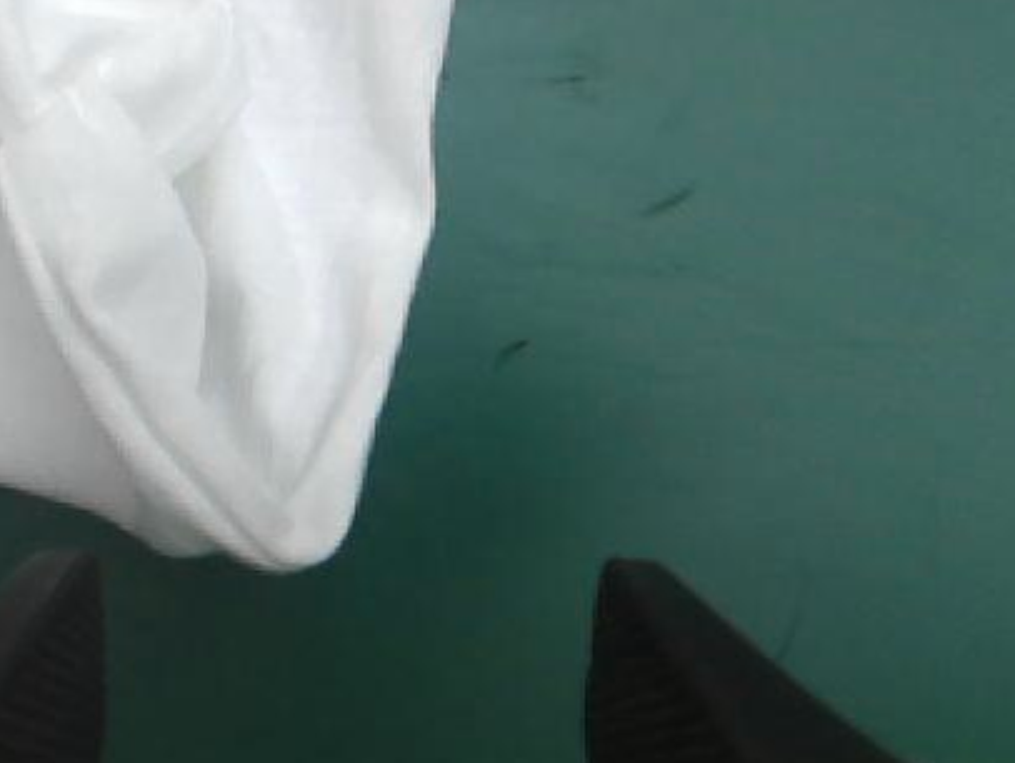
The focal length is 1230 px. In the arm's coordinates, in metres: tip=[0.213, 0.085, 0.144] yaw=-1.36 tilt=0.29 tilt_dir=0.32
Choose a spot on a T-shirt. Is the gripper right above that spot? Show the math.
T-shirt: pixel (273, 514)
Going straight down, the gripper lands at: (353, 524)
Gap right in the image: about -0.011 m
Gap up in the image: about 0.002 m
Image right, in the arm's axes = (cos(yaw), sin(yaw)) = (cos(-1.36), sin(-1.36)) = (0.209, -0.978)
Image up, in the arm's axes = (-sin(yaw), cos(yaw)) = (0.978, 0.209)
Move = gap right * image right + gap up * image up = -0.011 * (0.209, -0.978) + 0.002 * (0.978, 0.209) = (0.000, 0.011) m
Target = tip + move = (0.213, 0.085) + (0.000, 0.011) = (0.213, 0.096) m
Length of the move = sqrt(0.000^2 + 0.011^2) = 0.011 m
Lined up (within 0.02 m)? 0.011 < 0.02, so yes
